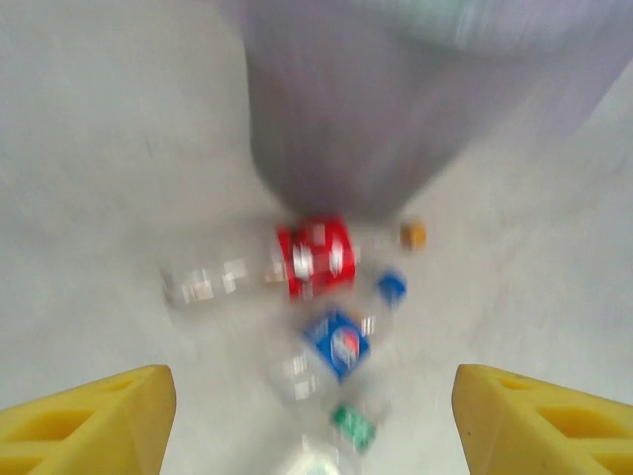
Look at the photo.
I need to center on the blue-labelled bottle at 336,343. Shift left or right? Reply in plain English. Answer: To bring the tool in line with the blue-labelled bottle at 336,343, nudge it right.
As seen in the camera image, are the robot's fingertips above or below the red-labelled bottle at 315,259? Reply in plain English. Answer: In the camera image, the robot's fingertips are below the red-labelled bottle at 315,259.
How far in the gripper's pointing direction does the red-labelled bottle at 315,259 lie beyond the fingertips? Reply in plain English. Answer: Projected onto the approach axis, the distance from the fingertips to the red-labelled bottle at 315,259 comes to 231 millimeters.
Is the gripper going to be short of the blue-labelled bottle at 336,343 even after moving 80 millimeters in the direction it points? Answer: Yes.
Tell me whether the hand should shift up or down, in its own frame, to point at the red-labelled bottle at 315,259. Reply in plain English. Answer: In the end effector's frame, pointing straight at the red-labelled bottle at 315,259 requires the gripper to move down.
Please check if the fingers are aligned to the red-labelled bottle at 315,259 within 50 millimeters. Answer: No.
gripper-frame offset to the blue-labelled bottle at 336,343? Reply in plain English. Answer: In the end effector's frame, the offset from the fingertips to the blue-labelled bottle at 336,343 is 21 millimeters right, 150 millimeters down and 187 millimeters forward.
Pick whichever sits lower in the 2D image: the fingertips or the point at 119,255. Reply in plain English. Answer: The fingertips are lower in the 2D image.
